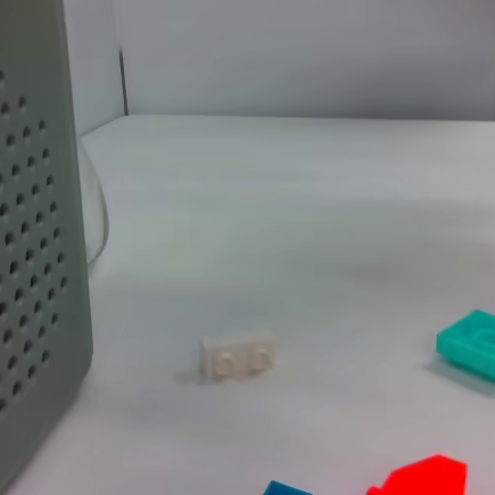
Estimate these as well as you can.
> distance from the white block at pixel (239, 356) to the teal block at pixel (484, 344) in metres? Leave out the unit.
0.10
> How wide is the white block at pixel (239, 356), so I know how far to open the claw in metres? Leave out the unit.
0.02
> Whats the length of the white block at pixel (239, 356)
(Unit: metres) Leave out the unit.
0.03
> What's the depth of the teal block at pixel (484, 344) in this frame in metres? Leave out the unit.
0.29
